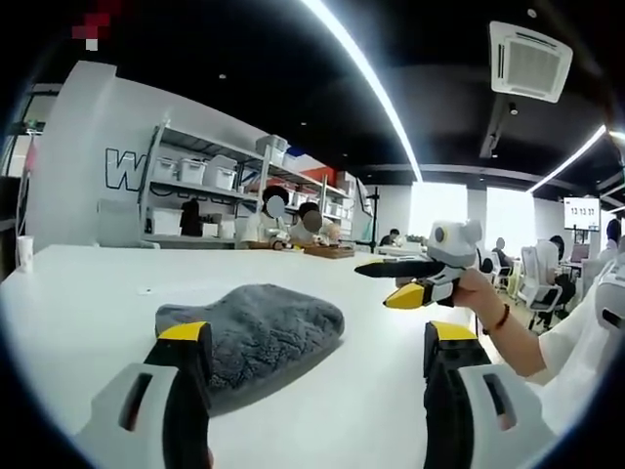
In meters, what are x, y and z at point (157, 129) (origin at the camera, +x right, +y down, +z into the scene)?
(-1.970, -1.291, 1.761)

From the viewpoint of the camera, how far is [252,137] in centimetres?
313.6

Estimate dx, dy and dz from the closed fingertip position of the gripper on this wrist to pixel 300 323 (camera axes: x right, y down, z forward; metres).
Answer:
(-0.017, 0.063, 0.117)

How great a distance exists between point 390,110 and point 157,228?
306.2 centimetres

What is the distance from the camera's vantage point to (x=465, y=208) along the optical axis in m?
4.708

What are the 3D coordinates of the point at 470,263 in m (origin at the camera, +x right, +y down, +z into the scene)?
(0.237, 0.046, 0.250)

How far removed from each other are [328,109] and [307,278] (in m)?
2.932

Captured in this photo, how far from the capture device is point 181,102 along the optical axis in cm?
194.9

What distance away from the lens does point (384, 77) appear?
1.964 metres

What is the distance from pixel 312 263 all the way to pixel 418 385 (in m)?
0.882

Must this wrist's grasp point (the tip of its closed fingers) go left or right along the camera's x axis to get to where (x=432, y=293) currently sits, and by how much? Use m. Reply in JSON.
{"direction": "right", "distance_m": 0.136}

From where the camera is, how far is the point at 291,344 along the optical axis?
205mm

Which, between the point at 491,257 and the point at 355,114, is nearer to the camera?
the point at 355,114

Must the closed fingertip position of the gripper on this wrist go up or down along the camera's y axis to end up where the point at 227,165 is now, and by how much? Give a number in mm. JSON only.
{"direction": "up", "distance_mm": 833}

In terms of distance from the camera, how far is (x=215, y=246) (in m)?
2.745

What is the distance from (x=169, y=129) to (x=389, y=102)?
2492 mm

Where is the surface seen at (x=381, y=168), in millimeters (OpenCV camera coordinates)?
(1804, -1778, 5307)

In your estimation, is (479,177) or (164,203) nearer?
(164,203)

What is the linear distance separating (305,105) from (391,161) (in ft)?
9.434

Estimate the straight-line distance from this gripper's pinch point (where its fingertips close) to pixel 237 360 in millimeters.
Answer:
101

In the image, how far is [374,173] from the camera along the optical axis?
575.3 centimetres

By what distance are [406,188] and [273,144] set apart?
4448 millimetres

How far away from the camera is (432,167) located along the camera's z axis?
4.448m

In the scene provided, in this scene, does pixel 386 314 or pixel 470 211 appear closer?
pixel 386 314

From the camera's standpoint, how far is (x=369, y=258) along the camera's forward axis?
1504 millimetres

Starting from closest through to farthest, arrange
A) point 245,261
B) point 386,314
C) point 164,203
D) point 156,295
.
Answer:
1. point 156,295
2. point 386,314
3. point 245,261
4. point 164,203

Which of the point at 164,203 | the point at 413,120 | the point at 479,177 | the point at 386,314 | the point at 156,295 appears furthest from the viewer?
the point at 479,177
